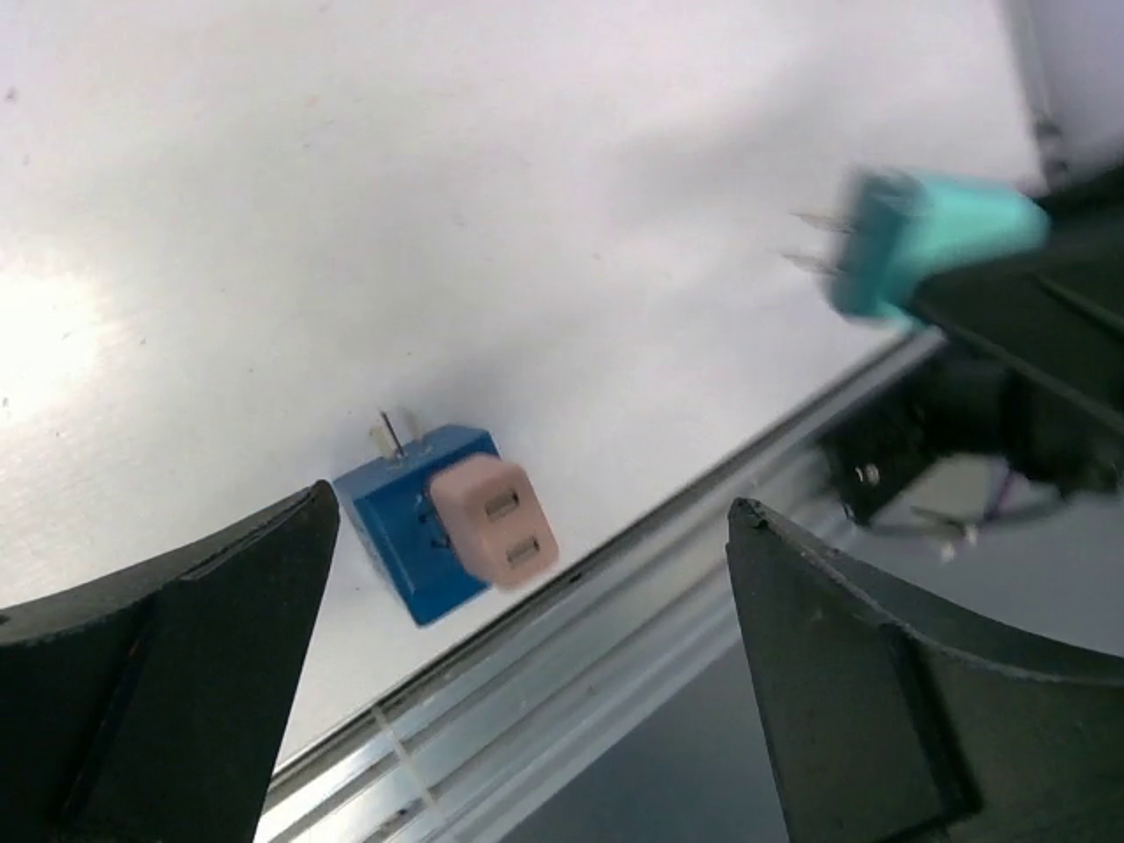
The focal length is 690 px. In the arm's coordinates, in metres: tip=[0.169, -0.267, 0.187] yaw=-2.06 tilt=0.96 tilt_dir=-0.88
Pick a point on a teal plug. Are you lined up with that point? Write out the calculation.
Teal plug: at (915, 227)
Where the gripper would land if lowered vertically: (358, 454)
Error right in the picture ≈ 0.106 m
Error up in the picture ≈ 0.072 m
Picture right, in the arm's axes = (cos(yaw), sin(yaw)) = (cos(-2.06), sin(-2.06)) = (-0.470, -0.883)
Picture up, in the arm's axes = (-sin(yaw), cos(yaw)) = (0.883, -0.470)
Move = error right × picture right + error up × picture up = 0.106 × (-0.470, -0.883) + 0.072 × (0.883, -0.470) = (0.014, -0.127) m
New position = tip + move = (0.169, -0.267) + (0.014, -0.127) = (0.183, -0.394) m
Distance to move = √(0.014² + (-0.127)²) = 0.128 m
Lined up (within 0.02 m)? 0.128 ≥ 0.02, so no
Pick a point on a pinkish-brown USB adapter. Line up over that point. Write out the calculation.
Pinkish-brown USB adapter: at (485, 501)
Where the gripper would land if lowered vertically: (358, 454)
Error right in the picture ≈ 0.018 m
Error up in the picture ≈ -0.008 m
Picture right, in the arm's axes = (cos(yaw), sin(yaw)) = (cos(-2.06), sin(-2.06)) = (-0.470, -0.883)
Picture up, in the arm's axes = (-sin(yaw), cos(yaw)) = (0.883, -0.470)
Move = error right × picture right + error up × picture up = 0.018 × (-0.470, -0.883) + (-0.008) × (0.883, -0.470) = (-0.016, -0.012) m
New position = tip + move = (0.169, -0.267) + (-0.016, -0.012) = (0.153, -0.279) m
Distance to move = √((-0.016)² + (-0.012)²) = 0.02000 m
Lined up already (within 0.02 m)? 0.02000 ≥ 0.02, so no
